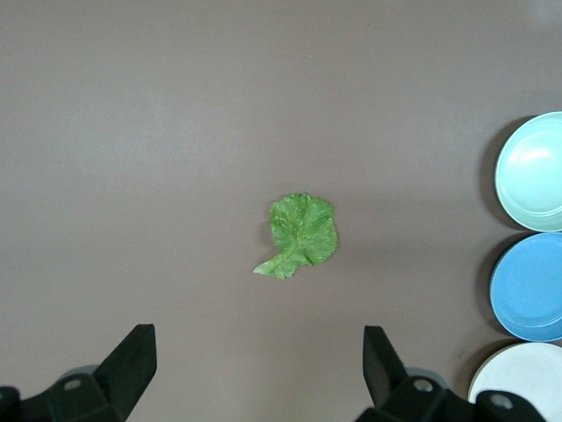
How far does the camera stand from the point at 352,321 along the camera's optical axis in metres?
0.630

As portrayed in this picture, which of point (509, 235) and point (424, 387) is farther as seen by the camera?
point (509, 235)

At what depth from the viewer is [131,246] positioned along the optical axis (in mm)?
603

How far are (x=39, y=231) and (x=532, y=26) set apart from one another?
0.886 metres

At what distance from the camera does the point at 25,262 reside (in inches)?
23.68

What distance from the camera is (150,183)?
59.0 cm

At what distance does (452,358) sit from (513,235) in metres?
0.248

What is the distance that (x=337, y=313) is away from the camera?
2.057 feet

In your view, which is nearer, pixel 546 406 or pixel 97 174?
pixel 97 174

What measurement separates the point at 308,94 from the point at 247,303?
37.0 cm

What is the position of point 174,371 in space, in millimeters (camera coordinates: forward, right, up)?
(633, -193, -290)

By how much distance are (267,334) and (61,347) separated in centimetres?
36.7

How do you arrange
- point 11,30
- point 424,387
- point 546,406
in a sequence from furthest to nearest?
point 546,406, point 11,30, point 424,387

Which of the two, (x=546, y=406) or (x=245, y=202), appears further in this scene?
(x=546, y=406)

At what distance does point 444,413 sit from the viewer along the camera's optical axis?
9.7 cm

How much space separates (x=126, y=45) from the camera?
56.1cm

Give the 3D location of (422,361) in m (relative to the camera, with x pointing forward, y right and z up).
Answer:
(0.643, 0.259, -0.276)

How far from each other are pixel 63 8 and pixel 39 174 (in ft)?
0.872

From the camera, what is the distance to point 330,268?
61.7 cm

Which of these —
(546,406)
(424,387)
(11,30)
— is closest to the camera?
(424,387)

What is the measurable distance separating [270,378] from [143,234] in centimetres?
34.3

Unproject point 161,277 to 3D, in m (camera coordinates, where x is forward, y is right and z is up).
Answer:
(0.611, -0.207, -0.115)

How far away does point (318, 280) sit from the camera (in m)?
0.619
